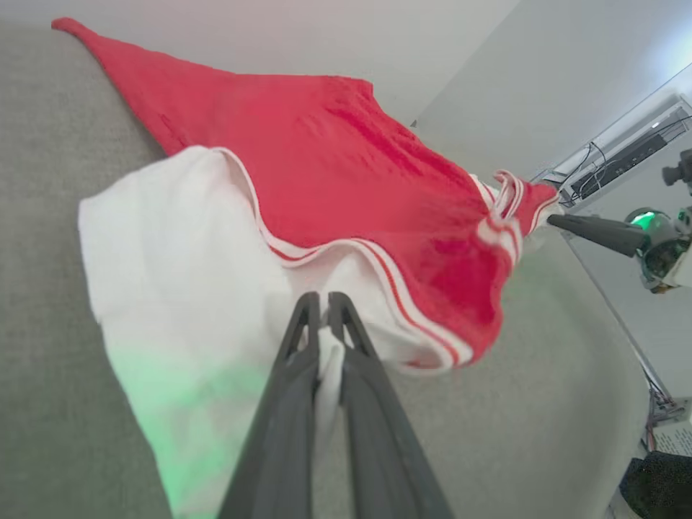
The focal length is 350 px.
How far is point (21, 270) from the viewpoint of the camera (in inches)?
6.27

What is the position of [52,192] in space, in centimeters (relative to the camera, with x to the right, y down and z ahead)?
(-17.0, -3.8, 19.1)

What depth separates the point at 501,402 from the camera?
1.024 feet

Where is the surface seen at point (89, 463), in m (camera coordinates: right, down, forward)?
(-0.103, 0.082, 0.135)

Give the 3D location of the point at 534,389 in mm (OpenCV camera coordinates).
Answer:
(178, 123, 346)

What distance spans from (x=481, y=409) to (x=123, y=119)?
1.182 ft

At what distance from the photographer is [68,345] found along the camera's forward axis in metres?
0.153

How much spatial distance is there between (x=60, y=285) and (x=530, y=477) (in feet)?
1.148

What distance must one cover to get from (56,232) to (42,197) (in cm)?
2.7

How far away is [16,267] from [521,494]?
1.172 feet

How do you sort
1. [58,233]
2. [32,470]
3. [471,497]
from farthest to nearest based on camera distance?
1. [471,497]
2. [58,233]
3. [32,470]

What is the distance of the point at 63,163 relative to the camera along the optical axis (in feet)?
0.676

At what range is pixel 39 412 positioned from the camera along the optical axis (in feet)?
0.443

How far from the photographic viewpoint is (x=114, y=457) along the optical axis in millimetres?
141

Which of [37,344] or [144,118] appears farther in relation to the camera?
[144,118]

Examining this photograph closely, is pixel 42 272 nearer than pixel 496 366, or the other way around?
pixel 42 272

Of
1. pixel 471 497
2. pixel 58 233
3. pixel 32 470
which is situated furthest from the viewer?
pixel 471 497

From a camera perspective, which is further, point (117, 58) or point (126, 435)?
point (117, 58)

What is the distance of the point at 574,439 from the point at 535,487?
0.283ft

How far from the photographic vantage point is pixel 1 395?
0.131 meters

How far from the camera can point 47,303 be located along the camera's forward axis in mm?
158

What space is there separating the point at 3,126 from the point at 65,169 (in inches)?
1.92

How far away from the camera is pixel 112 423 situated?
0.147 m
